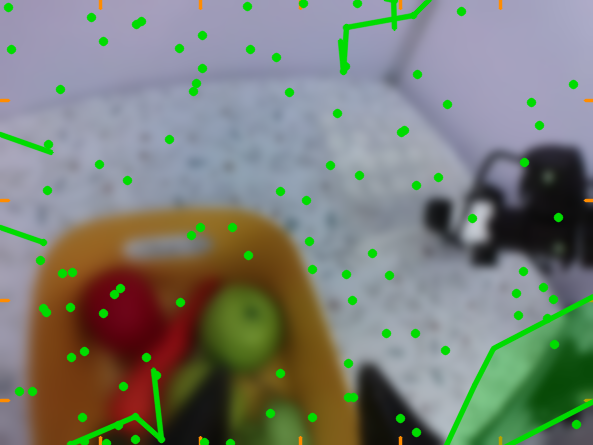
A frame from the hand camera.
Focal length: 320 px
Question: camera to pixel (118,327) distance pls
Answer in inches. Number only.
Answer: 8.4

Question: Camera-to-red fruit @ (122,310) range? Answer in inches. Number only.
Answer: 8.5

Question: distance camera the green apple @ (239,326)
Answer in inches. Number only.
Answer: 9.4

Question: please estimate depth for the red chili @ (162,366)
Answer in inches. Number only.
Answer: 9.2

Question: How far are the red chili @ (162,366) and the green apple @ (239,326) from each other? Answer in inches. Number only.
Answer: 3.1

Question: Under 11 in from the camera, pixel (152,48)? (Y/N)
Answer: N.

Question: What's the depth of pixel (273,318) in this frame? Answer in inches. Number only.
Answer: 10.1

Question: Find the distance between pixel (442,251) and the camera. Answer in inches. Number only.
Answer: 17.6

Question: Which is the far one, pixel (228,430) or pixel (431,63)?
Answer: pixel (431,63)

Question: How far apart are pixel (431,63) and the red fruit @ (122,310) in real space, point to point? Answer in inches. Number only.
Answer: 31.6

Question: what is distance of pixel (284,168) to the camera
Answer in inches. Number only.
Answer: 18.1

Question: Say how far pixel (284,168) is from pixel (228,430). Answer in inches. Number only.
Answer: 15.8

